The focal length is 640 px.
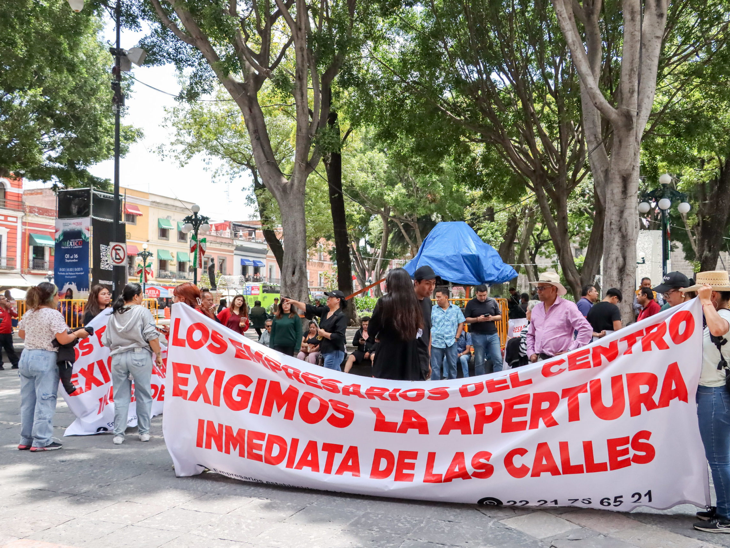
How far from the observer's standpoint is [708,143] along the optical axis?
52.7 feet

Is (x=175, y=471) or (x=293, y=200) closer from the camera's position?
(x=175, y=471)

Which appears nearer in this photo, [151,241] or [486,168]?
[486,168]

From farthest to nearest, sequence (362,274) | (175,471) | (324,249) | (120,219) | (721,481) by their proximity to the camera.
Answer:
(324,249) → (362,274) → (120,219) → (175,471) → (721,481)

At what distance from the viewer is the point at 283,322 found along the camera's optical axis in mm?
10128

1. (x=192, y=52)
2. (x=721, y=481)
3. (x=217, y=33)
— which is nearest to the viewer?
(x=721, y=481)

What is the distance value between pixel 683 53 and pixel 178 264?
176 feet

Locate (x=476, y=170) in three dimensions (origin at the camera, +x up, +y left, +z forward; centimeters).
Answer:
(323, -348, 2011)

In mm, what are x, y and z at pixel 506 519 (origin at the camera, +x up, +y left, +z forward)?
(-1733, -1003, 4538)

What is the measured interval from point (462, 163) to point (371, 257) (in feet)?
88.3

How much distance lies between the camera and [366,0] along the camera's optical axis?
13806 millimetres

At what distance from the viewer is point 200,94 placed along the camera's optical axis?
14.5 meters

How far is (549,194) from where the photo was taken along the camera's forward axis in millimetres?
17465

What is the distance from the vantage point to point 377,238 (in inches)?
1669

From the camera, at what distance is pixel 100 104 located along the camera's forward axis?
920 inches

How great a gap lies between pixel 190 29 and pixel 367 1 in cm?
385

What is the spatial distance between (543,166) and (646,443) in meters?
13.9

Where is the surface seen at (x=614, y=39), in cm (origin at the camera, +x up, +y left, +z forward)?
(555, -592, 1521)

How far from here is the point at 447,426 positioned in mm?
4965

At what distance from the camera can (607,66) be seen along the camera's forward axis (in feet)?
50.8

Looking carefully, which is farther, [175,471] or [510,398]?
[175,471]

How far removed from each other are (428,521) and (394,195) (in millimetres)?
25997

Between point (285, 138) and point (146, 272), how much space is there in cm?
2966
